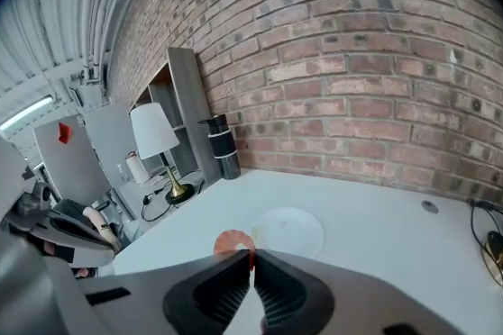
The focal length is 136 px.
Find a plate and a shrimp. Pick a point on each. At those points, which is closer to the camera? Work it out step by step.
Plate: at (288, 230), depth: about 27.7 cm
Shrimp: at (231, 241), depth: about 11.6 cm
Depths: 11.6 < 27.7
Closer: shrimp
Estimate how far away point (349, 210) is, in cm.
28.8
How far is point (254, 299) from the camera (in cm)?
17.1
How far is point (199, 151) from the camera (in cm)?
55.1
